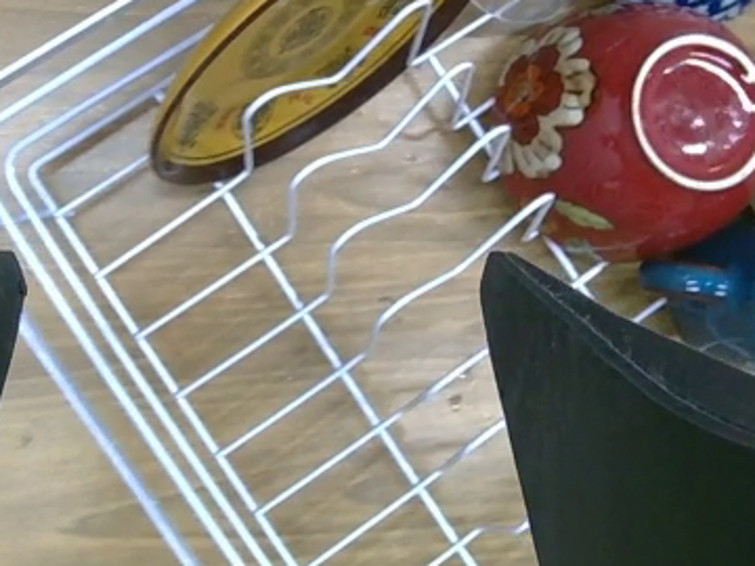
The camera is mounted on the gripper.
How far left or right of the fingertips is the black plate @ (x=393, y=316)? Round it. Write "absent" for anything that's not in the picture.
absent
How far does the arm still need to advance before the fingertips are even with the patterned plate @ (x=321, y=32)? Round it. Write "absent" for anything that's not in the picture.
Approx. 16 centimetres.
